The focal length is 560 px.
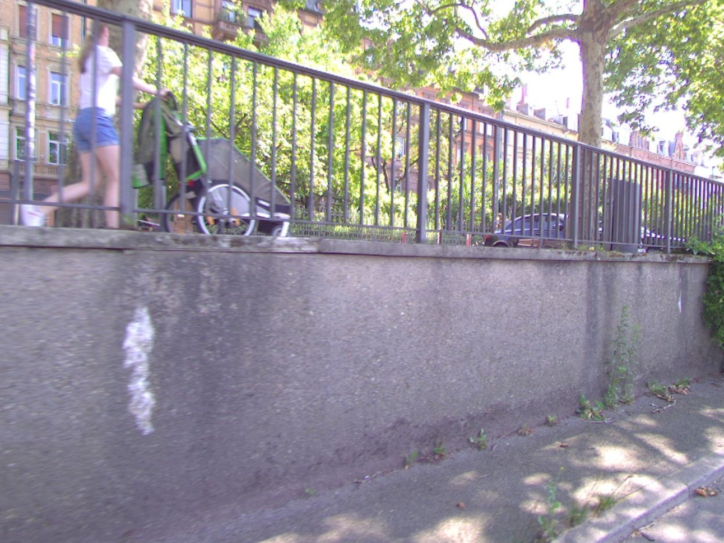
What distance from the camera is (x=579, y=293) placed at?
494cm

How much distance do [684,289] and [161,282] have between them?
585 centimetres

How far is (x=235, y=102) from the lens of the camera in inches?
122

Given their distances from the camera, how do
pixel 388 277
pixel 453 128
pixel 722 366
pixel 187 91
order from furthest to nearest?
pixel 722 366 → pixel 453 128 → pixel 388 277 → pixel 187 91

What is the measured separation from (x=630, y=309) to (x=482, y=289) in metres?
2.28

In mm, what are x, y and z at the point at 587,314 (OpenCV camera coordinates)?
(2067, 379, 5000)

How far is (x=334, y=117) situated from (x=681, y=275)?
4823 millimetres

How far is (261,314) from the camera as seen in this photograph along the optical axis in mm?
3043

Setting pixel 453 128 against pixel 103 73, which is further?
pixel 453 128

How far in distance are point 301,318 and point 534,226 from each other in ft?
8.34

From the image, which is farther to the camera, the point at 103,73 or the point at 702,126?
the point at 702,126

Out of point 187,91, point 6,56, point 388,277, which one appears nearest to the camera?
point 6,56

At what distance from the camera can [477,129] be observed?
4244mm

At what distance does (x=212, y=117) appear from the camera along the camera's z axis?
119 inches

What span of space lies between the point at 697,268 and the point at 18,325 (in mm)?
6820

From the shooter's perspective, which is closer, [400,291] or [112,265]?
[112,265]

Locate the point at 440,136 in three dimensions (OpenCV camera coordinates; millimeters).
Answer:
(582, -959, 4063)

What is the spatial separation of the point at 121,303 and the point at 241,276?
0.59m

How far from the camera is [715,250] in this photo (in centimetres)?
667

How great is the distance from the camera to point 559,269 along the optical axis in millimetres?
4777

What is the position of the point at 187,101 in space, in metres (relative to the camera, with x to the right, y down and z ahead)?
(-0.92, -0.86, 2.96)

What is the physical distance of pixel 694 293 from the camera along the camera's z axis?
6.43 metres

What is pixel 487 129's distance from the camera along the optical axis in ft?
14.2
